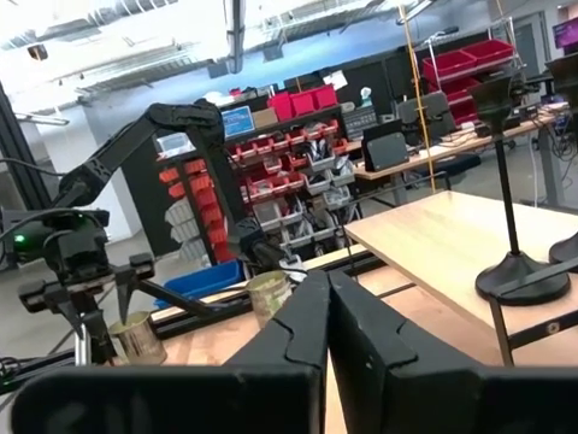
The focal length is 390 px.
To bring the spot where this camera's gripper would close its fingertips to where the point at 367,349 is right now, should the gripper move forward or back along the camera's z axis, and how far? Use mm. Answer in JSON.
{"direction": "back", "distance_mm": 44}

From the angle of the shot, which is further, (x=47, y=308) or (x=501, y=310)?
(x=47, y=308)

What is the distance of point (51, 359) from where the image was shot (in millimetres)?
824

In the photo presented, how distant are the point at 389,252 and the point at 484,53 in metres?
5.220

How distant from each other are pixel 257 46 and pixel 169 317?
4622 millimetres

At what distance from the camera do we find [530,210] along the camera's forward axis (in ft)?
1.572

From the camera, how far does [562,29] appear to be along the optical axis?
4.606m

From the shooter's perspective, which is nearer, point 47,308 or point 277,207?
point 47,308

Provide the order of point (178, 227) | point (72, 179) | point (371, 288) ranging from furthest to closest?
1. point (178, 227)
2. point (371, 288)
3. point (72, 179)

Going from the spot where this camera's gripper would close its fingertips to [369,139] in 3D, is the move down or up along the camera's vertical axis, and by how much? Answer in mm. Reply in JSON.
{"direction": "up", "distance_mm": 497}

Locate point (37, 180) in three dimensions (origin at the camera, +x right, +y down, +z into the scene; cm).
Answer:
(-45.6, -6.7, 69.9)

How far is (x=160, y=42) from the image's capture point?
441.9 cm

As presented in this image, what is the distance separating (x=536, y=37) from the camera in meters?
4.720

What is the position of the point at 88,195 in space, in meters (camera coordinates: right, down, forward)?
(-0.317, -0.033, 0.610)

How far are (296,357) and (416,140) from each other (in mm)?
3115

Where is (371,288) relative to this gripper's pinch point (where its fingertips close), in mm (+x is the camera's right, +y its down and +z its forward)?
(147, 117, 633)

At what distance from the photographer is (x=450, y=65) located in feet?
15.593

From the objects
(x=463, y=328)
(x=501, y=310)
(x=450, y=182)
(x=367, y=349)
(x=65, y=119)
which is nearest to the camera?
(x=367, y=349)

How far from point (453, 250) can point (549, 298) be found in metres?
0.144

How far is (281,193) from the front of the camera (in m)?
2.493

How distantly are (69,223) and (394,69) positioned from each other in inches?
189.79

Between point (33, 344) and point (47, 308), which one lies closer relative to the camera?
point (47, 308)

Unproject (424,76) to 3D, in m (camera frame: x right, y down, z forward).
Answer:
(1.653, -1.713, 4.768)

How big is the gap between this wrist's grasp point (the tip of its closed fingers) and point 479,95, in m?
0.249

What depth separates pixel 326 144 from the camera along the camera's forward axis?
7.966 feet

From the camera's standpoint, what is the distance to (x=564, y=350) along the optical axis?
0.441m

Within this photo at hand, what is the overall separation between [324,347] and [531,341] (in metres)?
0.277
